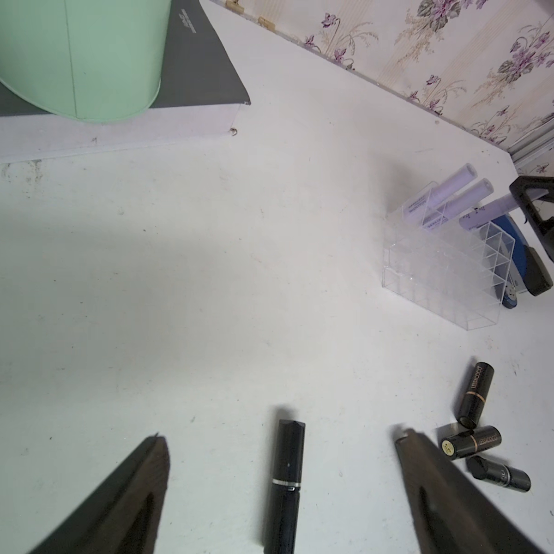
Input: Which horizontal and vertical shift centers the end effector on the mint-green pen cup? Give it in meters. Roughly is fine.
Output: Correction is 0.11 metres to the left and 0.11 metres up.
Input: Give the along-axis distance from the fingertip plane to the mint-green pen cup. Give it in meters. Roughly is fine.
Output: The mint-green pen cup is 0.14 metres ahead.
